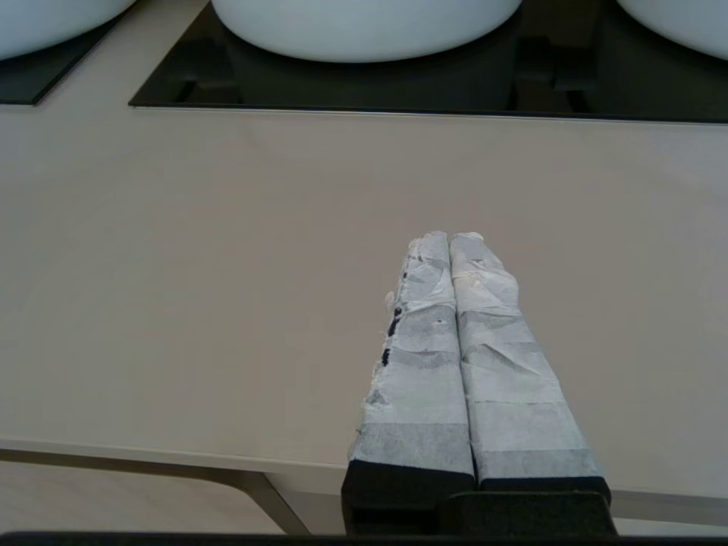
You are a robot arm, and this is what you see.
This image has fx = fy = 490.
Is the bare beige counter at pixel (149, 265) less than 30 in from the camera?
Yes.
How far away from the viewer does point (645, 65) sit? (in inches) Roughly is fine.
16 in.
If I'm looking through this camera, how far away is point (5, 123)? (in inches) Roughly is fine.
17 in.
